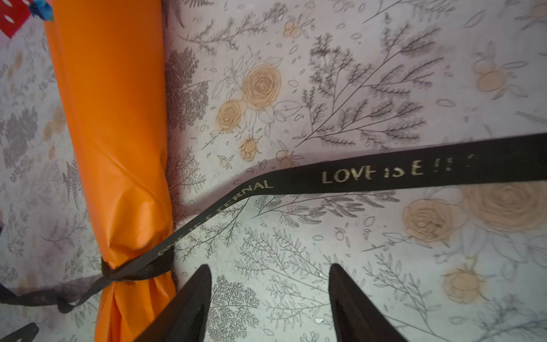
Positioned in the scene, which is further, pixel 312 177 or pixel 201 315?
pixel 312 177

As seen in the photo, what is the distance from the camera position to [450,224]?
4.80 inches

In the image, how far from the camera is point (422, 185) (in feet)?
0.420

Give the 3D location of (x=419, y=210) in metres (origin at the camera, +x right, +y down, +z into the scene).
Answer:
(0.100, 0.028, 0.128)

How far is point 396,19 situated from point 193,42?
0.635 ft

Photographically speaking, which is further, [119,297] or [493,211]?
[119,297]

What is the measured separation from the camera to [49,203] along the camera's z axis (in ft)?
1.043

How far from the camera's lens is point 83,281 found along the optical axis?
270 millimetres

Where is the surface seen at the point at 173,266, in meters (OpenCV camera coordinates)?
(-0.104, 0.101, 0.207)

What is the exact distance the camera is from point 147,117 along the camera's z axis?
166 millimetres

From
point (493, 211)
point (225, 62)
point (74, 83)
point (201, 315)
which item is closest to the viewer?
point (201, 315)

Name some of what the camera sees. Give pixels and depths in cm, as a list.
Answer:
- ribbon (369, 174): 13.8 cm

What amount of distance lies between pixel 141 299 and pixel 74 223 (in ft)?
0.698

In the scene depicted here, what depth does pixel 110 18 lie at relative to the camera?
149 mm

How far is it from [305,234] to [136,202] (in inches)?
5.78

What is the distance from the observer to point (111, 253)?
163 millimetres

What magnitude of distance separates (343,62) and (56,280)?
0.483m

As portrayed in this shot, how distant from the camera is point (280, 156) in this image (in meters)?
0.167
